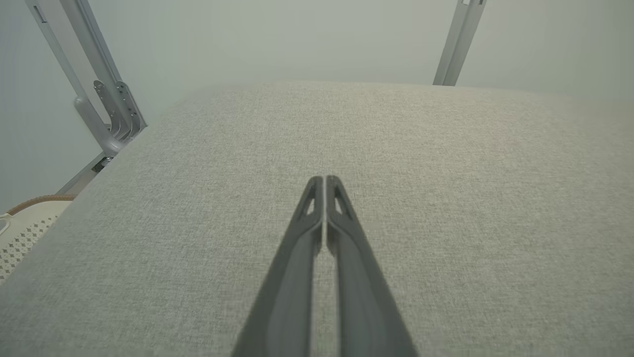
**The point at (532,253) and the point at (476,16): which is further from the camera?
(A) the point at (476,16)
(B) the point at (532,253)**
(A) the point at (476,16)

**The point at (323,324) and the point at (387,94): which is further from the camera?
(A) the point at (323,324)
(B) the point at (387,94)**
(B) the point at (387,94)

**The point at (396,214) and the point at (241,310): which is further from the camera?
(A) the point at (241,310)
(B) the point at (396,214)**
(B) the point at (396,214)

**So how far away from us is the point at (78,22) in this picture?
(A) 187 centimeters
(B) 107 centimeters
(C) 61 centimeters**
(C) 61 centimeters

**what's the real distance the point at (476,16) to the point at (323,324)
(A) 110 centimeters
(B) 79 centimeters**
(B) 79 centimeters

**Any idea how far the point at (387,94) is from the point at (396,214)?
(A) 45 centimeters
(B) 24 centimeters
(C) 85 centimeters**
(B) 24 centimeters

